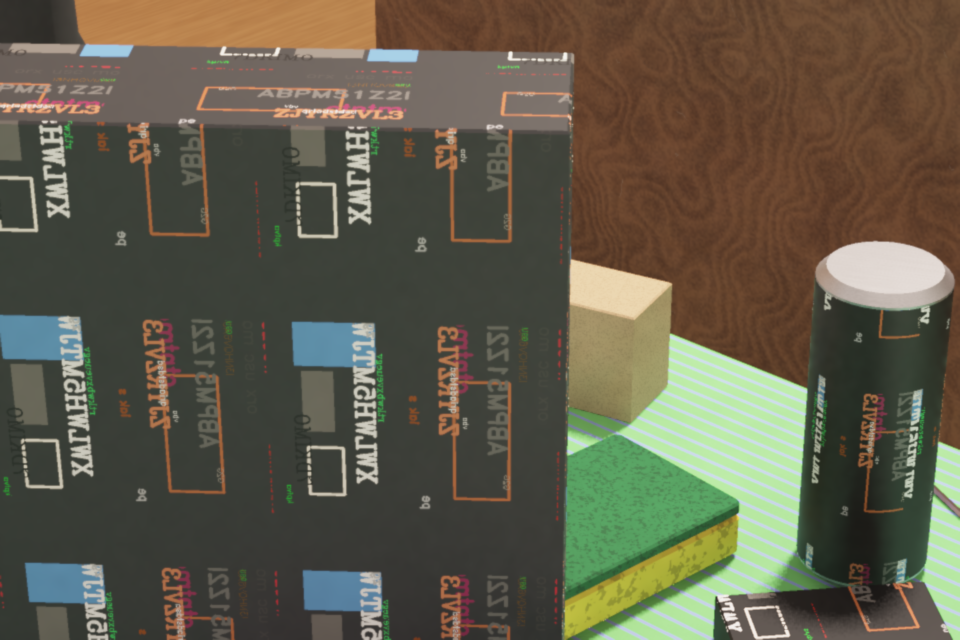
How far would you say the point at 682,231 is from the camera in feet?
4.58

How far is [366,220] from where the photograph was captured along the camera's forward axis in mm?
672

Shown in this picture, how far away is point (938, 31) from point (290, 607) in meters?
0.62

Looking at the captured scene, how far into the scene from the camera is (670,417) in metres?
1.09

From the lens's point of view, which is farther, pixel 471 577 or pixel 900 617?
pixel 900 617

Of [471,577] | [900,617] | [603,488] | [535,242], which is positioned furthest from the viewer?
[603,488]

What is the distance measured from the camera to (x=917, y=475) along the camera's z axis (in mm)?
938

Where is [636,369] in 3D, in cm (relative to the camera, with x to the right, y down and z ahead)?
(7.0, 2.2, 107.1)

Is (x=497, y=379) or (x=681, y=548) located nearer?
(x=497, y=379)

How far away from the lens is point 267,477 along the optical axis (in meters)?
0.71

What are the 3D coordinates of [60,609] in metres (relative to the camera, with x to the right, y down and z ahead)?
(-0.129, 0.089, 0.739)

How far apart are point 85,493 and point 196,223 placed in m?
0.10

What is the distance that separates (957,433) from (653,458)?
0.36m

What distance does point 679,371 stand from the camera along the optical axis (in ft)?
3.69

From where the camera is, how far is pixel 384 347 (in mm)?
690

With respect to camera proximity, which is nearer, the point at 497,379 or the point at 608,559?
the point at 497,379

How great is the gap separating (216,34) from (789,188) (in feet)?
7.34

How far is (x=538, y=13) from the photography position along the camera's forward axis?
1414 millimetres

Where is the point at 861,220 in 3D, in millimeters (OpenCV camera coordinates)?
(207, -54, 1301)

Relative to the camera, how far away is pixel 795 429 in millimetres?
1076

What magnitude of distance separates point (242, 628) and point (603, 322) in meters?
0.36

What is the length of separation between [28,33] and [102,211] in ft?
0.59

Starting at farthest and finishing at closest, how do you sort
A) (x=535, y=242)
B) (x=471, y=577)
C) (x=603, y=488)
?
(x=603, y=488), (x=471, y=577), (x=535, y=242)
